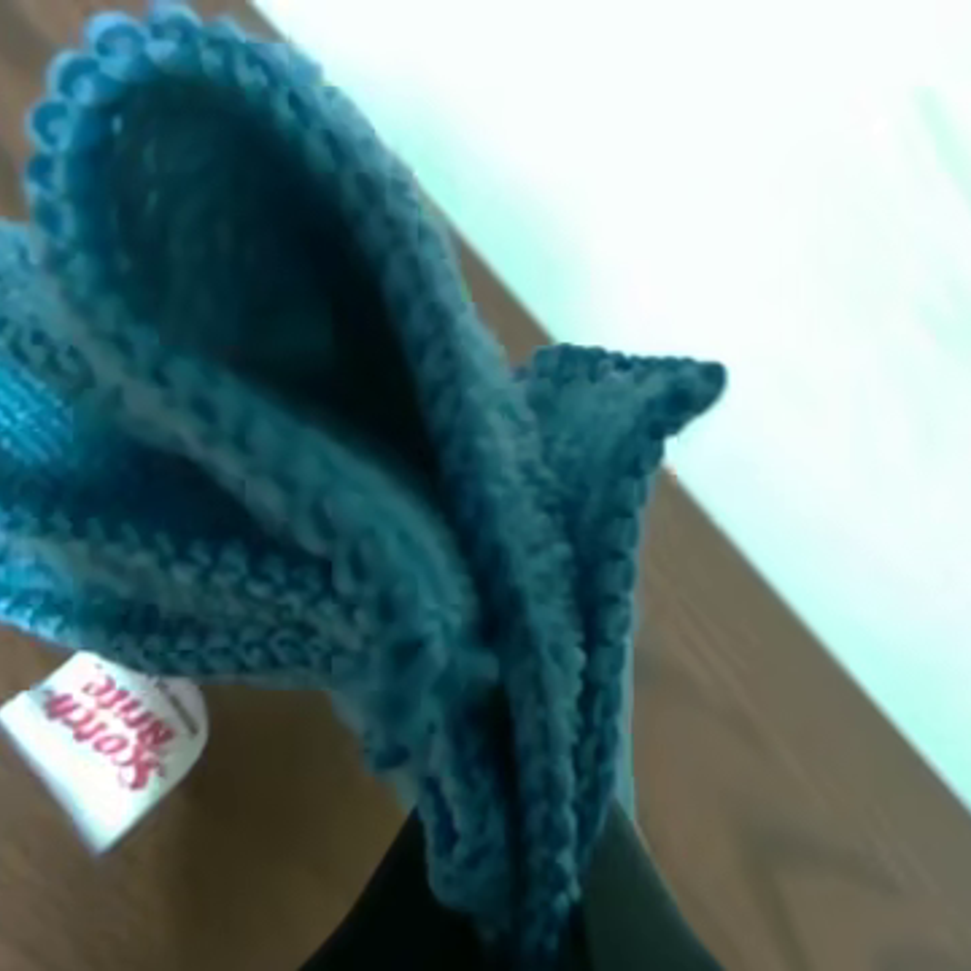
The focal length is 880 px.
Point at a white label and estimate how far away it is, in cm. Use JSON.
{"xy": [101, 748], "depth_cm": 21.2}
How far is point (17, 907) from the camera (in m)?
0.193
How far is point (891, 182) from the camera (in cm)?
27.6
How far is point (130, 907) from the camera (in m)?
0.206
